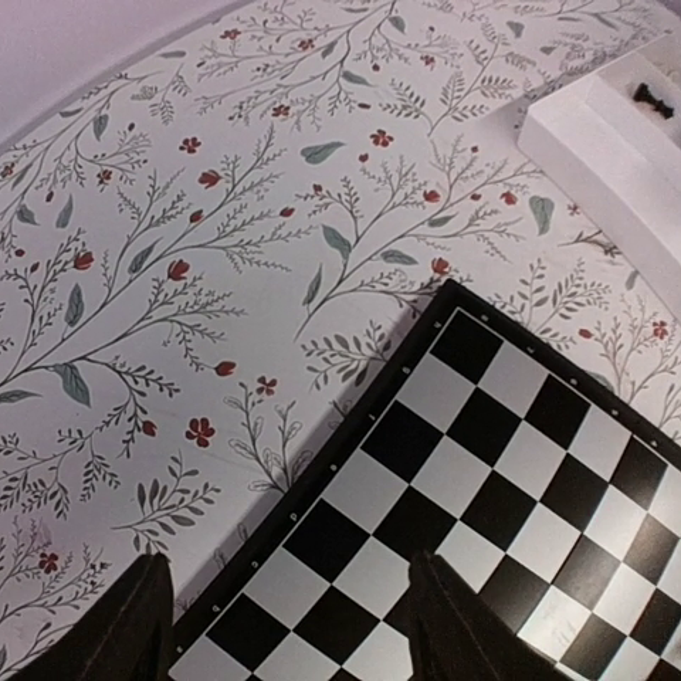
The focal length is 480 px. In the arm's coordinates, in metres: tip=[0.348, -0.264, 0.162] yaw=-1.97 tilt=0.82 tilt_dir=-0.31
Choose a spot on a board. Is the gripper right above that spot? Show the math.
Board: pixel (485, 454)
Going straight down, the gripper lands at: (316, 541)
Error right in the image ≈ 0.088 m
Error up in the image ≈ 0.039 m
Image right, in the arm's axes = (cos(yaw), sin(yaw)) = (cos(-1.97), sin(-1.97)) = (-0.389, -0.921)
Image up, in the arm's axes = (-sin(yaw), cos(yaw)) = (0.921, -0.389)
Move = error right * image right + error up * image up = 0.088 * (-0.389, -0.921) + 0.039 * (0.921, -0.389) = (0.002, -0.096) m
Goal = tip + move = (0.348, -0.264) + (0.002, -0.096) = (0.350, -0.360) m
Distance to move = sqrt(0.002^2 + (-0.096)^2) = 0.096 m
Lined up (within 0.02 m)? 0.096 >= 0.02, so no
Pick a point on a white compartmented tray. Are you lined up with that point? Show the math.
White compartmented tray: pixel (643, 173)
Going straight down, the gripper lands at: (316, 541)
Error right in the image ≈ 0.264 m
Error up in the image ≈ 0.237 m
Image right, in the arm's axes = (cos(yaw), sin(yaw)) = (cos(-1.97), sin(-1.97)) = (-0.389, -0.921)
Image up, in the arm's axes = (-sin(yaw), cos(yaw)) = (0.921, -0.389)
Move = error right * image right + error up * image up = 0.264 * (-0.389, -0.921) + 0.237 * (0.921, -0.389) = (0.116, -0.335) m
Goal = tip + move = (0.348, -0.264) + (0.116, -0.335) = (0.464, -0.599) m
Distance to move = sqrt(0.116^2 + (-0.335)^2) = 0.355 m
Lined up (within 0.02 m)? 0.355 >= 0.02, so no
